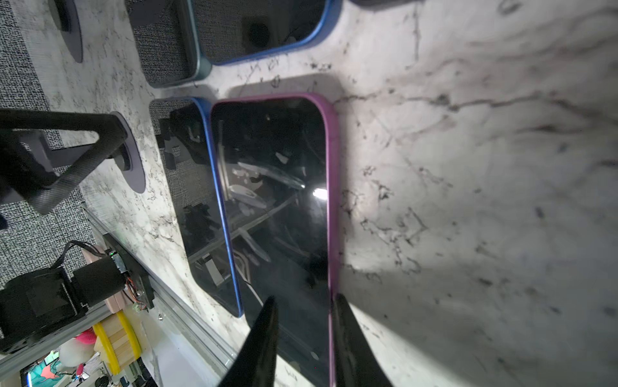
Input: Give the two-axis move, ignoring depth, that centers the gripper on the purple-cased phone at pixel (278, 201). Round it.
Output: 1cm left / 4cm up
Input: how far forward must the claw go to be level with the purple-cased phone at pixel (278, 201)
Round it.
Output: 2cm
